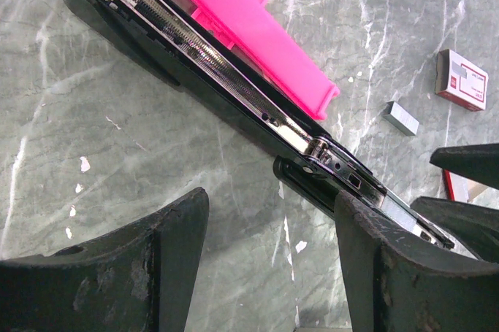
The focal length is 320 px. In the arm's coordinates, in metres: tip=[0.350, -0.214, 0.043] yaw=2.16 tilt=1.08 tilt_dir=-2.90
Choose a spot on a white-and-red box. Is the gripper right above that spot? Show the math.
White-and-red box: pixel (462, 79)
Going straight down, the gripper lands at: (239, 194)
Offset right in the picture ≈ 0.209 m
Offset up in the picture ≈ 0.103 m
Picture right, in the arm's axes = (cos(yaw), sin(yaw)) = (cos(2.16), sin(2.16)) = (-0.556, 0.831)
Picture up, in the arm's axes = (-sin(yaw), cos(yaw)) = (-0.831, -0.556)
Move = offset right · picture right + offset up · picture up = 0.209 · (-0.556, 0.831) + 0.103 · (-0.831, -0.556) = (-0.202, 0.116) m
Target = tip + move = (0.350, -0.214) + (-0.202, 0.116) = (0.148, -0.098) m
Distance to move = √((-0.202)² + 0.116²) = 0.233 m
Lined up (within 0.02 m)? 0.233 ≥ 0.02, so no
